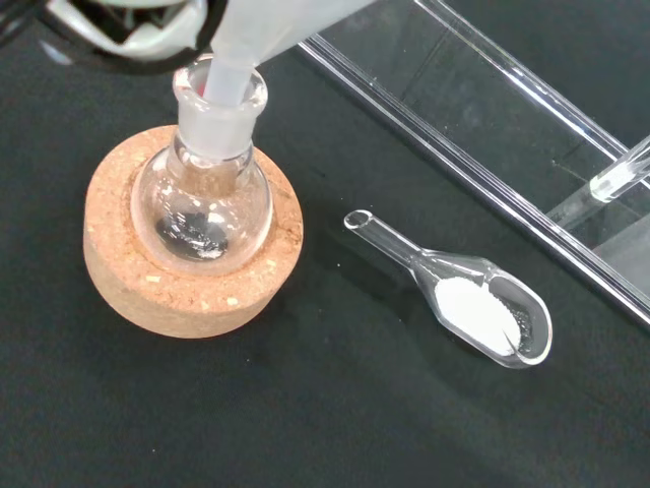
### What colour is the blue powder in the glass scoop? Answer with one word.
White

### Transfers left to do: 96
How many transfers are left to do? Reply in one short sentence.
There are 96 transfers left to do.

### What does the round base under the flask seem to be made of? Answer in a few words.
Pressed cork

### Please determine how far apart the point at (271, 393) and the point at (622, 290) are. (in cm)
As the crow flies, the point at (271, 393) to the point at (622, 290) is 20.2 centimeters.

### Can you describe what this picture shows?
A glass flask sits on a cork ring with a funnel in its neck, next to a glass scoop holding white powder on a dark surface.

